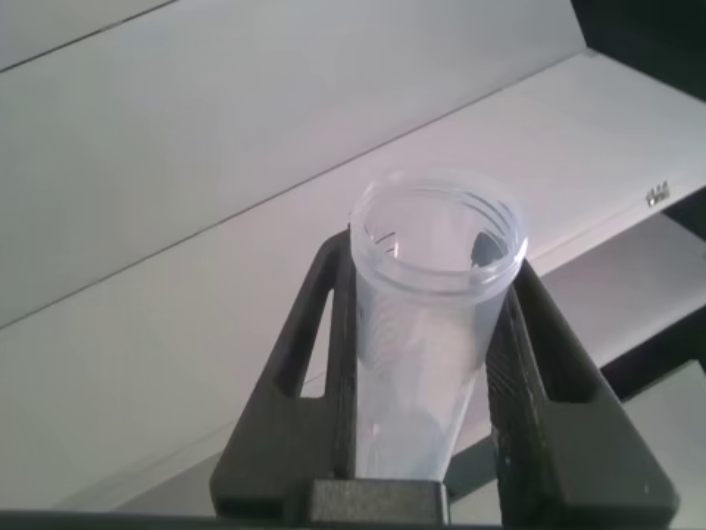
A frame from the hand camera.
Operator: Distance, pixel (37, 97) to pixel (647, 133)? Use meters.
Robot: Best guess: 1.062 m.
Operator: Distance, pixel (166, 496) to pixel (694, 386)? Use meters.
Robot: Best guess: 1.245 m.
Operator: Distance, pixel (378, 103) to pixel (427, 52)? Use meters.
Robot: Best guess: 0.144 m.
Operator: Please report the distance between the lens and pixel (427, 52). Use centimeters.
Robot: 95.9 cm or so.
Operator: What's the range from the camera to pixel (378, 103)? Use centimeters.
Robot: It's 96.2 cm away.
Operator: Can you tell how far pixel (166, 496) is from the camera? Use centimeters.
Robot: Roughly 84.2 cm.
